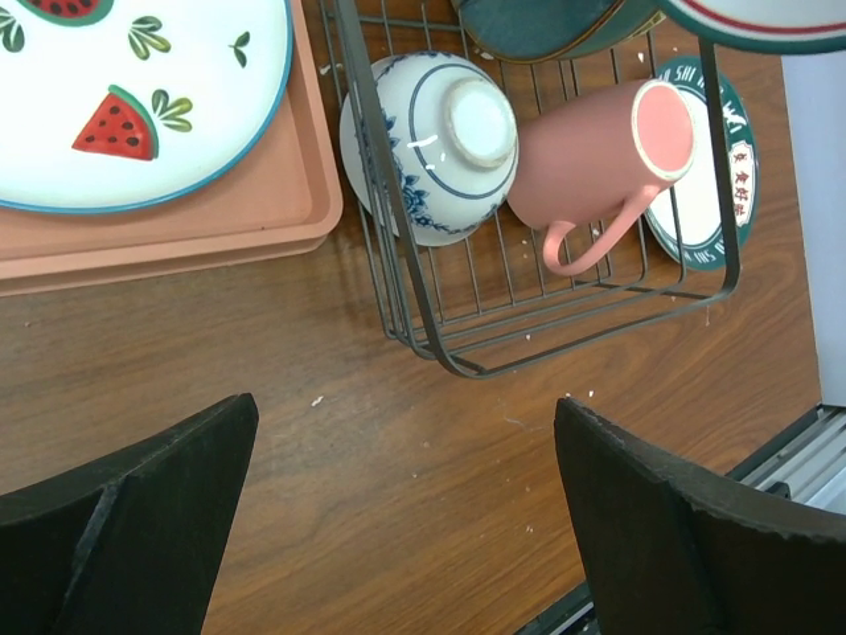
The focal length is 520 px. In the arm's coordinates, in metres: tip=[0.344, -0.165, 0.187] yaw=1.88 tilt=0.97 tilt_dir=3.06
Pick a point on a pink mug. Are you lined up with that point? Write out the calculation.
Pink mug: at (600, 155)
Spot straight below the gripper: (266, 370)
Offset right in the image ≈ 0.164 m
Offset up in the image ≈ 0.125 m
Image right, in the arm's axes = (cos(yaw), sin(yaw)) = (cos(1.88), sin(1.88)) = (-0.304, 0.953)
Image up, in the arm's axes = (-sin(yaw), cos(yaw)) = (-0.953, -0.304)
Move = offset right * image right + offset up * image up = 0.164 * (-0.304, 0.953) + 0.125 * (-0.953, -0.304) = (-0.169, 0.118) m
Target = tip + move = (0.344, -0.165) + (-0.169, 0.118) = (0.175, -0.047) m
Distance to move = sqrt((-0.169)^2 + 0.118^2) = 0.206 m
Lined up (within 0.02 m)? 0.206 >= 0.02, so no
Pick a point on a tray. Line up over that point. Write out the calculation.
Tray: at (278, 205)
Spot straight below the gripper: (266, 370)
Offset right in the image ≈ 0.001 m
Offset up in the image ≈ 0.092 m
Image right, in the arm's axes = (cos(yaw), sin(yaw)) = (cos(1.88), sin(1.88)) = (-0.304, 0.953)
Image up, in the arm's axes = (-sin(yaw), cos(yaw)) = (-0.953, -0.304)
Move = offset right * image right + offset up * image up = 0.001 * (-0.304, 0.953) + 0.092 * (-0.953, -0.304) = (-0.088, -0.027) m
Target = tip + move = (0.344, -0.165) + (-0.088, -0.027) = (0.256, -0.192) m
Distance to move = sqrt((-0.088)^2 + (-0.027)^2) = 0.092 m
Lined up already (within 0.02 m)? 0.092 >= 0.02, so no
